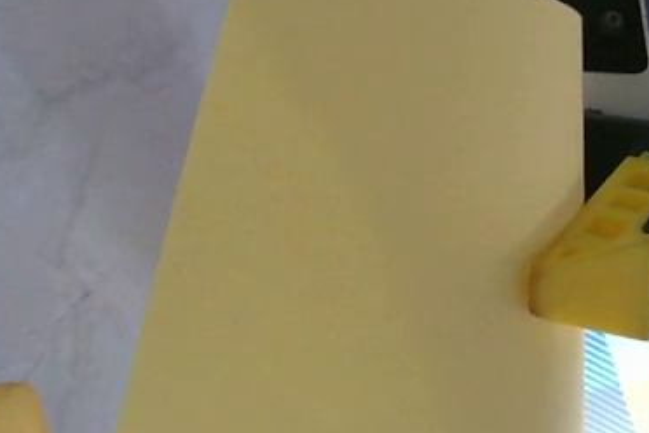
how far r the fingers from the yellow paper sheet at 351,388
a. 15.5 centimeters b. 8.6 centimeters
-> b.
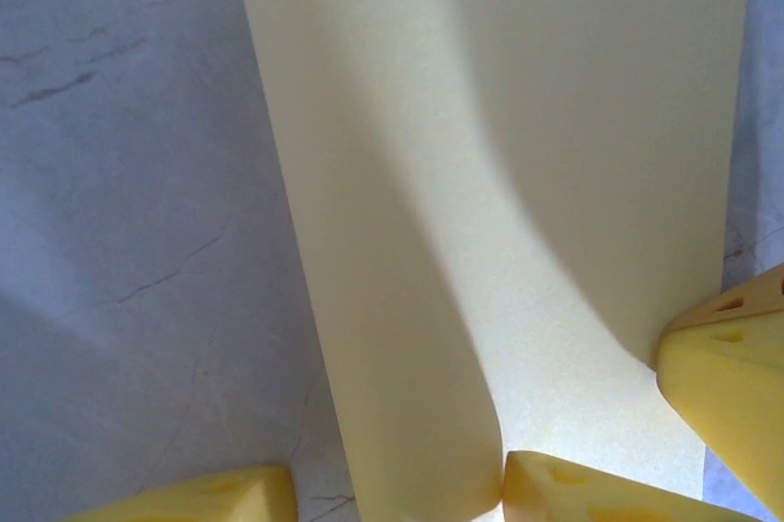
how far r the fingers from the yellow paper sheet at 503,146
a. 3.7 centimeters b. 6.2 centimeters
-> b.
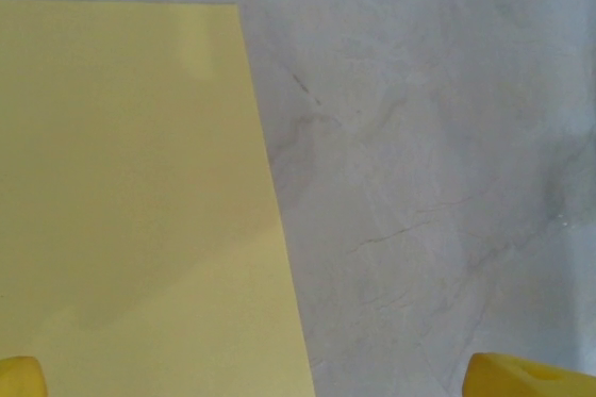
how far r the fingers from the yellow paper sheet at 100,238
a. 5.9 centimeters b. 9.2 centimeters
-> a.
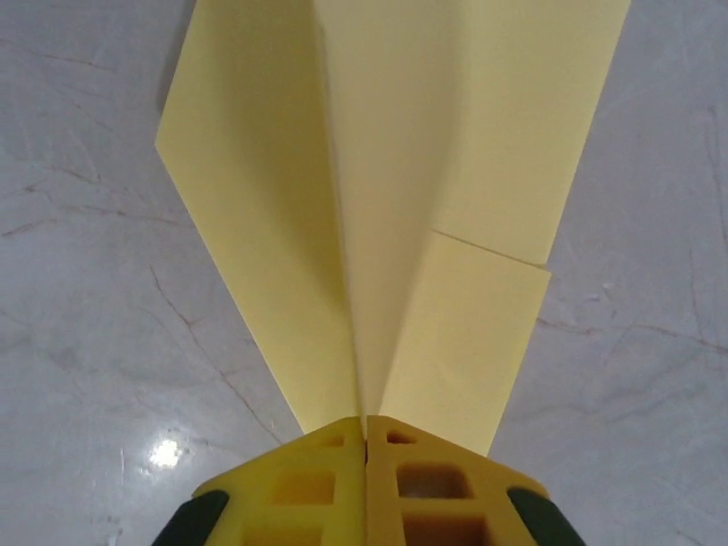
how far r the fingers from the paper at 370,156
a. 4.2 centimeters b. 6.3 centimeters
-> b.
